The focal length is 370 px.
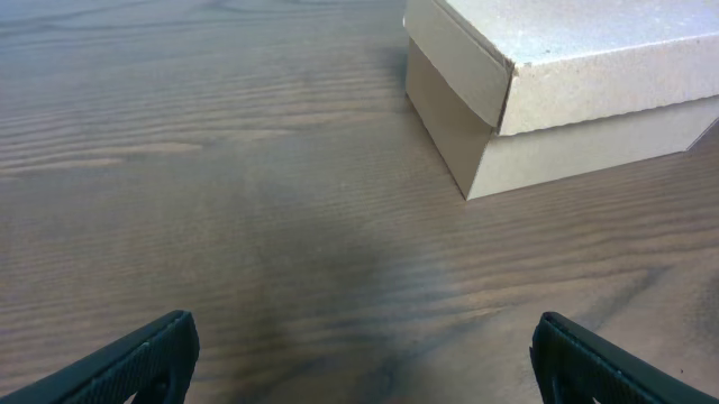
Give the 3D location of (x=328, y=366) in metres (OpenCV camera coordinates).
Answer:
(-0.018, 0.088, 0.195)

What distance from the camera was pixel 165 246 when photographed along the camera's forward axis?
0.24 meters

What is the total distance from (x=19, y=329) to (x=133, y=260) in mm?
66

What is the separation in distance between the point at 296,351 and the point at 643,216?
0.25 metres

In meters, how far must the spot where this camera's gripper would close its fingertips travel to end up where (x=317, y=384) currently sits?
0.11

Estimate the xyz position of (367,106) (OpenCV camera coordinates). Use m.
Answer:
(0.005, -0.086, 0.325)

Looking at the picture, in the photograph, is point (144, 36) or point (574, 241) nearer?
point (574, 241)

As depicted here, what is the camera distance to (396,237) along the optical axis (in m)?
0.24

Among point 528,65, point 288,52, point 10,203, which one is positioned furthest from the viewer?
point 288,52

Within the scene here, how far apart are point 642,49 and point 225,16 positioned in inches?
16.32

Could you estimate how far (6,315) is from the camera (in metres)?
0.21

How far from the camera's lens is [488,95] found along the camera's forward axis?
0.20 m

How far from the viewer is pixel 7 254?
238mm

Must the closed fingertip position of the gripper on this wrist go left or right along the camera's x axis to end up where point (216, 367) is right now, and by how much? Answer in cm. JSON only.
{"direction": "left", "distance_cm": 7.8}

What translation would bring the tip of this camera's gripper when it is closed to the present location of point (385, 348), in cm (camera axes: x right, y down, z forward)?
(1.4, 4.6, 10.5)

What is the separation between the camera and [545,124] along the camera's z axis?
0.20m

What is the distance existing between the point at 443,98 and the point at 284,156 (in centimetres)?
12.8

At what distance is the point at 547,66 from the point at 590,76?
3.0 cm

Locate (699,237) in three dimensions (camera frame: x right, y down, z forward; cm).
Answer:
(22.3, 2.3, 23.9)

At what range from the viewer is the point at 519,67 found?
0.17 m

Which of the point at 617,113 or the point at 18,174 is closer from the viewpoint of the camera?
the point at 617,113

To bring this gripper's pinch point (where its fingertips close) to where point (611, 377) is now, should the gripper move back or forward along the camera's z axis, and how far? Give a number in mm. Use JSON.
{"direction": "back", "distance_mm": 29}

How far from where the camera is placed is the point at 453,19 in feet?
0.70

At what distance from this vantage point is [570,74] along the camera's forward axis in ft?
0.60

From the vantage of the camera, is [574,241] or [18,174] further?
[18,174]

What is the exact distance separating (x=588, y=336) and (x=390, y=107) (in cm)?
27.1

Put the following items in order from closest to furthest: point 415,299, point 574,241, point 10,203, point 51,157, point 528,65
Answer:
point 528,65 < point 415,299 < point 574,241 < point 10,203 < point 51,157
